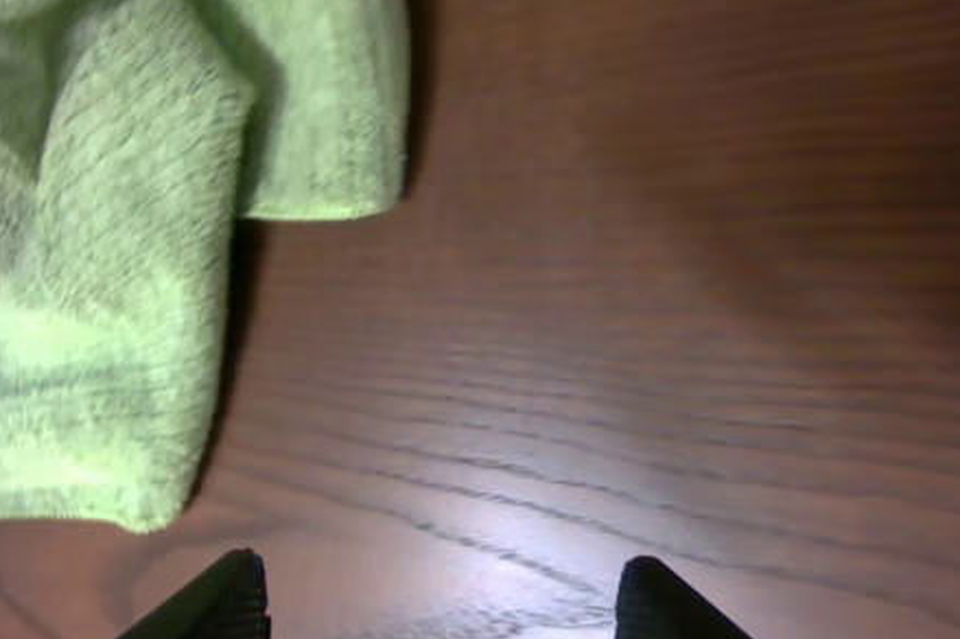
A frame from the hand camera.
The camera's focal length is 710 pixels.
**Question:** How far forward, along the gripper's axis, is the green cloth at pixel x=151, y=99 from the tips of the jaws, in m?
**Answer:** 0.126 meters.

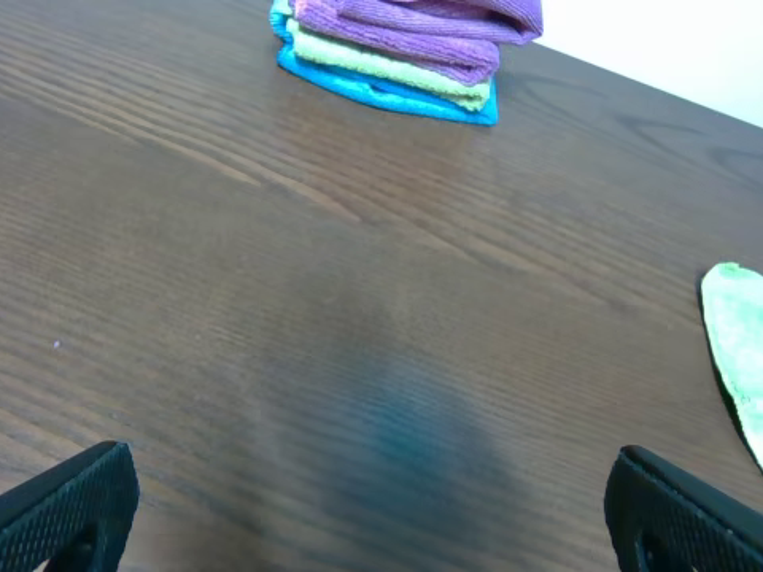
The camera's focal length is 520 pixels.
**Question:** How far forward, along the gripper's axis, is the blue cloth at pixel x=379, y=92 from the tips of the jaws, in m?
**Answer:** 0.332 meters.

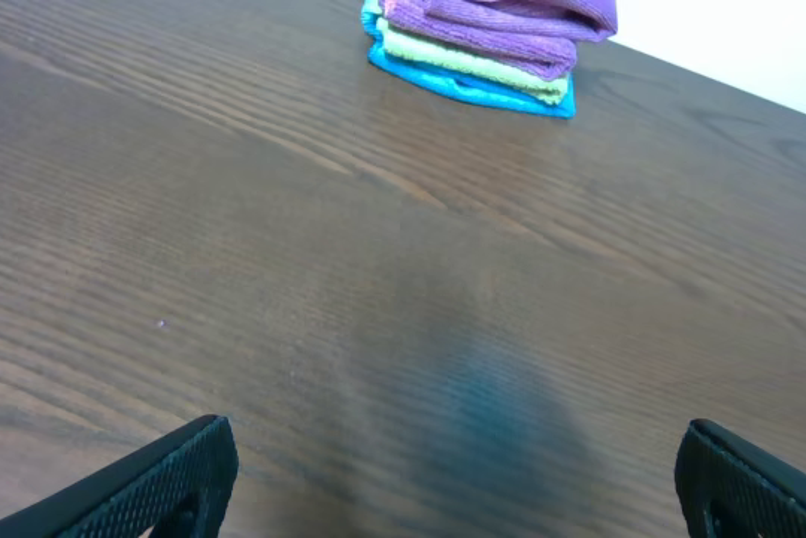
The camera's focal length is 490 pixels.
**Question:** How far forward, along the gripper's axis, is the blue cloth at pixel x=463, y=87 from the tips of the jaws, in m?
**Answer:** 0.332 meters.

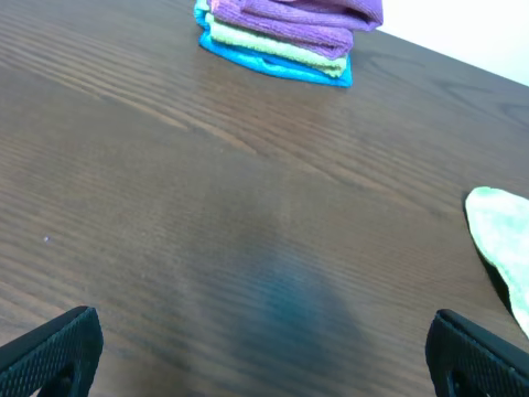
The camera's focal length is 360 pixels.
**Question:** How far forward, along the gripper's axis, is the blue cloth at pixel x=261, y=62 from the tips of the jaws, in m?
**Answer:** 0.330 meters.

